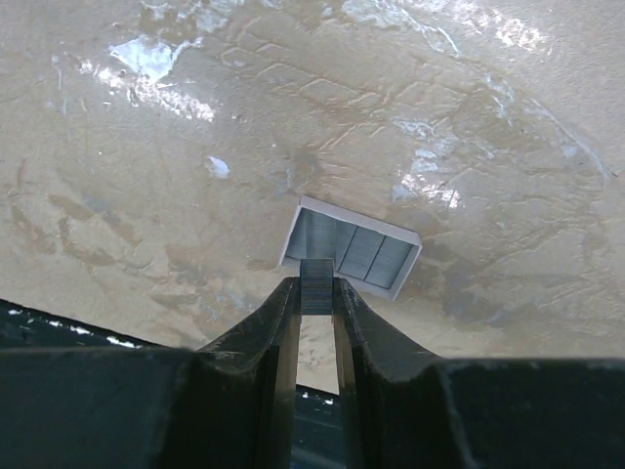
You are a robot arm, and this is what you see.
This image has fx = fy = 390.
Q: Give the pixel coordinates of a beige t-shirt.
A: No beige t-shirt in view, so I can't say.
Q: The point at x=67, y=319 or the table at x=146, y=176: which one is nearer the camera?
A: The table at x=146, y=176 is closer to the camera.
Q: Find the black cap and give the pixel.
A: This photo doesn't show any black cap.
